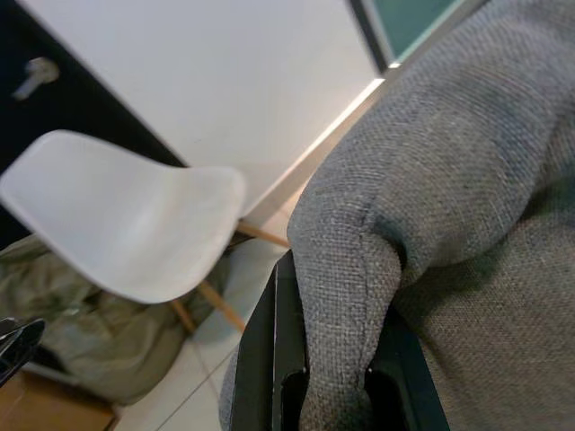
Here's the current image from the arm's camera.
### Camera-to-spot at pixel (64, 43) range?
Roughly 36.0 inches.

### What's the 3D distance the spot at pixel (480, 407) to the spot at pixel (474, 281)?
About 1.3 inches, straight-line.

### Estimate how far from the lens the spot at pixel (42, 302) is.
Roughly 38.4 inches from the viewpoint.

